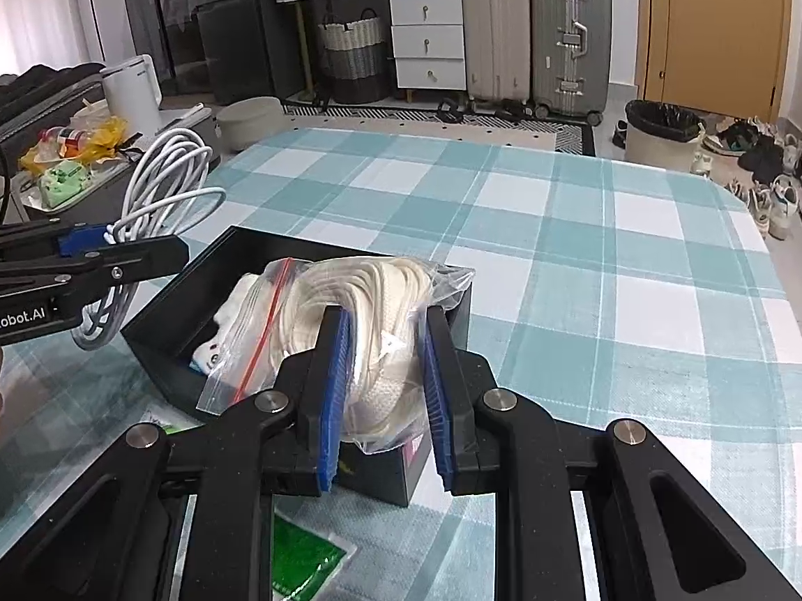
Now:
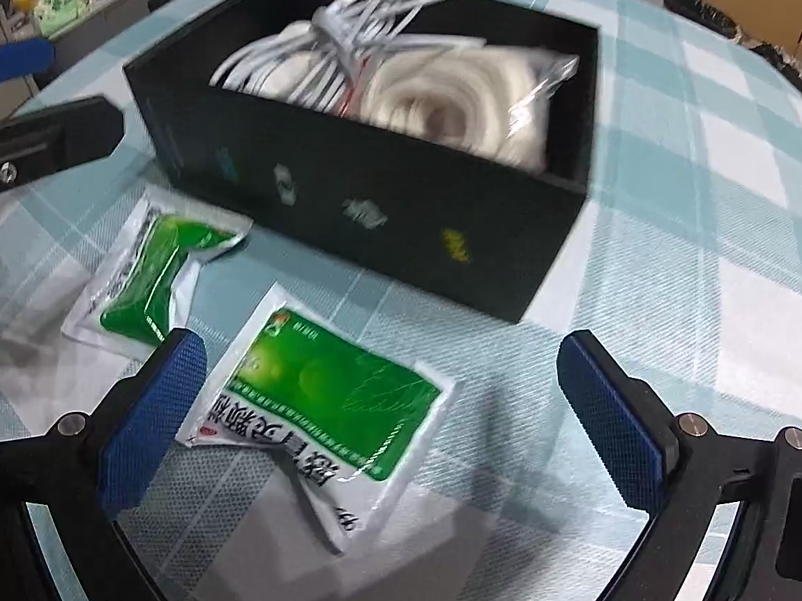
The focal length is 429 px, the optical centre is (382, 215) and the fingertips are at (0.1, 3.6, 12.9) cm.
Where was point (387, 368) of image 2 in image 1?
[309, 537]
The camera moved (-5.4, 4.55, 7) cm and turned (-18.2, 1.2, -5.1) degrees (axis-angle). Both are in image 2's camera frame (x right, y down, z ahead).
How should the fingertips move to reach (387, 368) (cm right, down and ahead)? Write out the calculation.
In image 1: (309, 537)
Lens distortion: too large to triangulate
Depth by eye: about 13.6 cm
Right of the camera: about 0.1 cm
Down from the camera: about 5.0 cm
From the fingertips = (right, down, depth) - fingertips = (0.1, 5.0, 13.6) - (0.1, 3.6, 12.9) = (0.0, 1.4, 0.7) cm
If I closed now, would that point be between the fingertips? maybe
